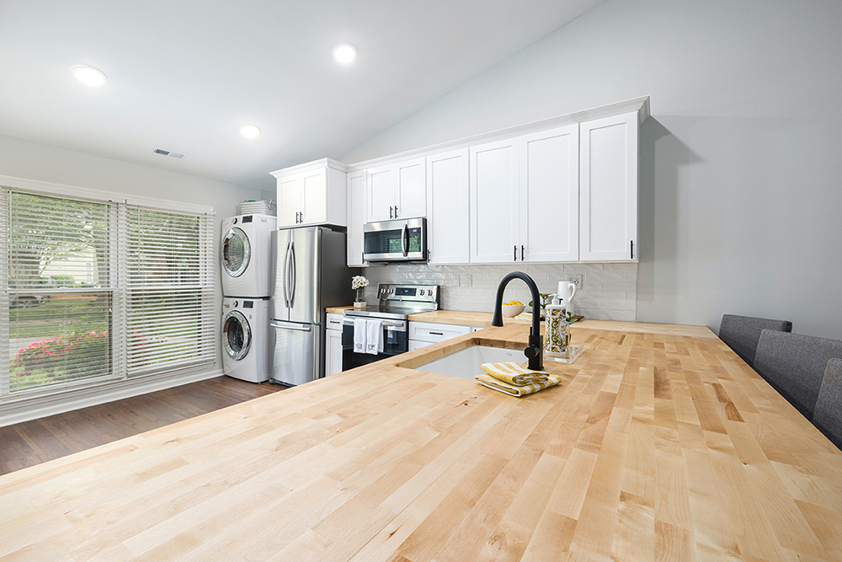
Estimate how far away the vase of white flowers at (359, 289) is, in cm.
383.6
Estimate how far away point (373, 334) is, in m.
3.285
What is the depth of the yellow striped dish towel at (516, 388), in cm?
103.3
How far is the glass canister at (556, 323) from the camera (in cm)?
142.5
